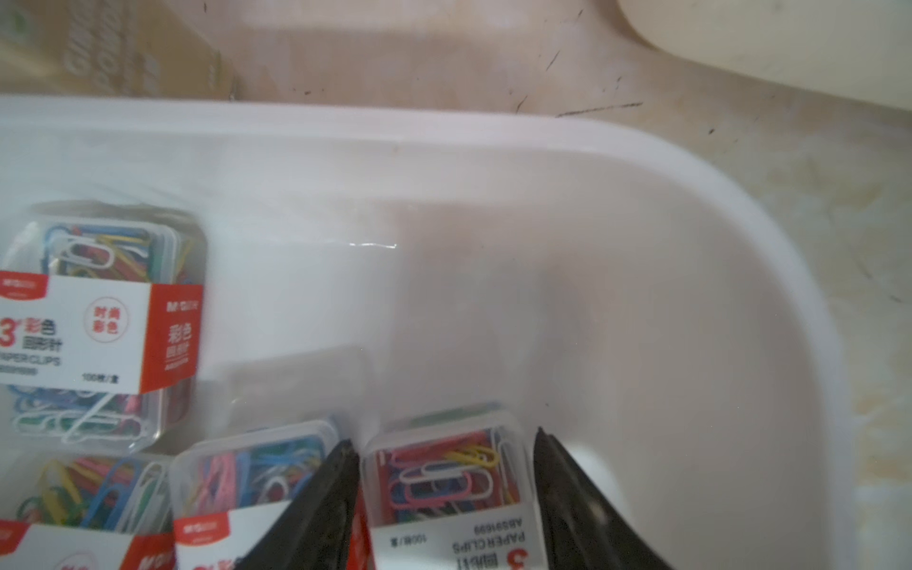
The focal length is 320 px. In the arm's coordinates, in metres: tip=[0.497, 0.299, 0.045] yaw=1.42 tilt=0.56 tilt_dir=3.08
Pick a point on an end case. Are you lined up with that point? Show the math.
End case: pixel (444, 480)
Where the gripper would land: (450, 450)
Offset right in the picture ~ -0.002 m
Offset up in the picture ~ -0.007 m
Picture right, in the arm's axes = (cos(yaw), sin(yaw)) = (cos(1.42), sin(1.42)) = (0.150, 0.989)
Picture up, in the arm's axes = (-sin(yaw), cos(yaw)) = (-0.989, 0.150)
Move = offset right * picture right + offset up * picture up = -0.002 * (0.150, 0.989) + (-0.007) * (-0.989, 0.150) = (0.007, -0.003) m
New position = tip + move = (0.497, 0.299) + (0.007, -0.003) = (0.504, 0.296) m
Length of the move = sqrt(0.007**2 + (-0.003)**2) = 0.008 m
Lined up (within 0.02 m)? 0.008 < 0.02, so yes
